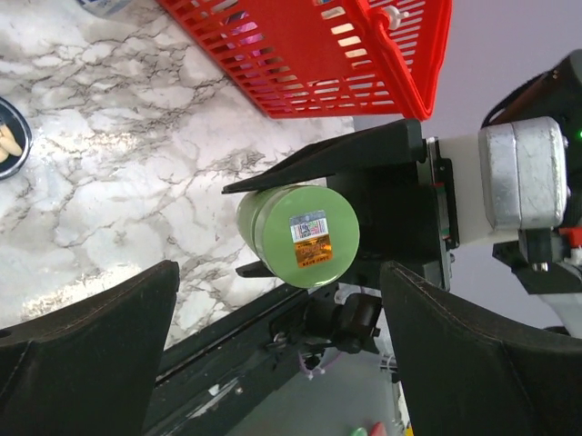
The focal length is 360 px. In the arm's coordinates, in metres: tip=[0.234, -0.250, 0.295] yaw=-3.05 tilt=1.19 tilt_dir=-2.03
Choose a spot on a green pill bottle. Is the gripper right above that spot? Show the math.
Green pill bottle: at (302, 229)
Going straight down, the gripper lands at: (42, 250)
Gap right in the picture ≈ 0.019 m
Gap up in the picture ≈ 0.015 m
Picture right, in the arm's axes = (cos(yaw), sin(yaw)) = (cos(-3.05), sin(-3.05)) = (-0.996, -0.091)
Picture up, in the arm's axes = (-sin(yaw), cos(yaw)) = (0.091, -0.996)
Move = gap right × picture right + gap up × picture up = 0.019 × (-0.996, -0.091) + 0.015 × (0.091, -0.996) = (-0.018, -0.017) m
Goal = tip + move = (0.234, -0.250) + (-0.018, -0.017) = (0.216, -0.267) m
Distance to move = √((-0.018)² + (-0.017)²) = 0.025 m
Lined up (within 0.02 m)? 0.025 ≥ 0.02, so no
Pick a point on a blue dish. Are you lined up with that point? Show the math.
Blue dish: at (11, 117)
Going straight down, the gripper lands at: (42, 250)
Gap right in the picture ≈ -0.030 m
Gap up in the picture ≈ 0.110 m
Picture right, in the arm's axes = (cos(yaw), sin(yaw)) = (cos(-3.05), sin(-3.05)) = (-0.996, -0.091)
Picture up, in the arm's axes = (-sin(yaw), cos(yaw)) = (0.091, -0.996)
Move = gap right × picture right + gap up × picture up = -0.030 × (-0.996, -0.091) + 0.110 × (0.091, -0.996) = (0.040, -0.107) m
Goal = tip + move = (0.234, -0.250) + (0.040, -0.107) = (0.274, -0.357) m
Distance to move = √(0.040² + (-0.107)²) = 0.114 m
Lined up (within 0.02 m)? 0.114 ≥ 0.02, so no
